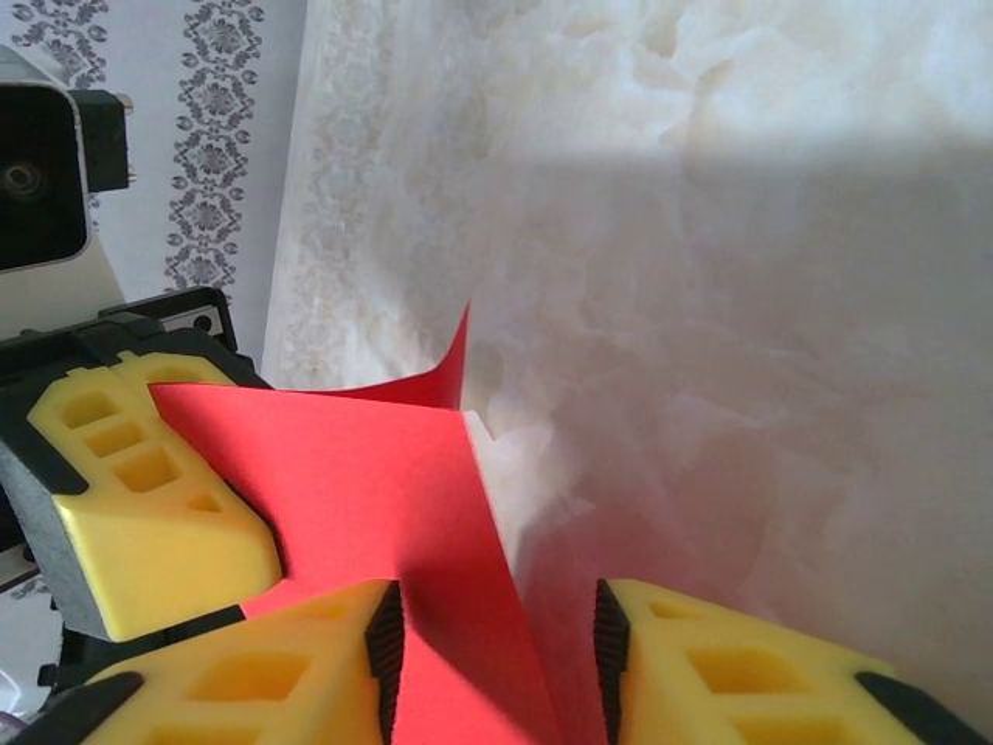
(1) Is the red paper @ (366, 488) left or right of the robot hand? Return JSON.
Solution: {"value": "left"}
